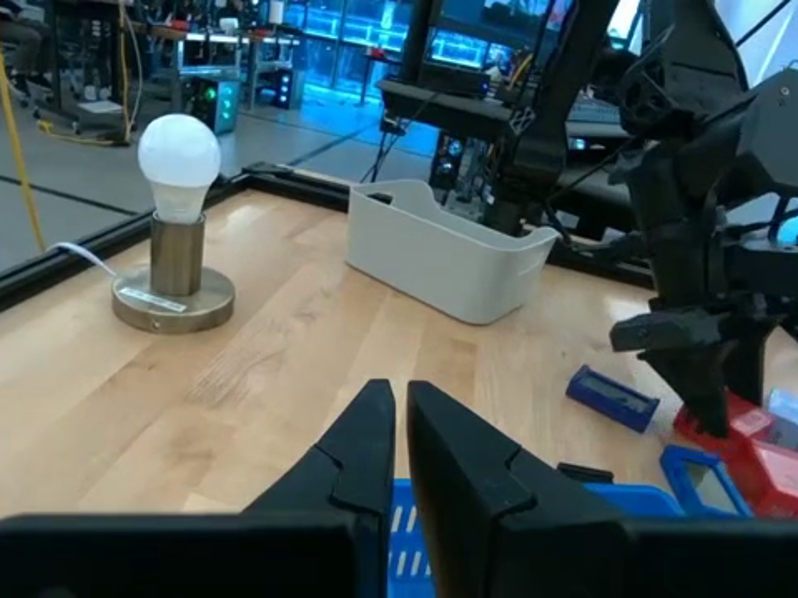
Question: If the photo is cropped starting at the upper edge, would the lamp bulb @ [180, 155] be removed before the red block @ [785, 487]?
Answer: Yes

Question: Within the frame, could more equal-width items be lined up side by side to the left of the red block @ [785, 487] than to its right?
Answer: Yes

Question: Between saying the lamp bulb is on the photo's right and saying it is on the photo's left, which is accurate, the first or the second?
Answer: The second

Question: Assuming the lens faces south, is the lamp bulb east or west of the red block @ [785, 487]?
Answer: East

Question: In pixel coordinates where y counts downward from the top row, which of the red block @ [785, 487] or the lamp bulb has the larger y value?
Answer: The red block

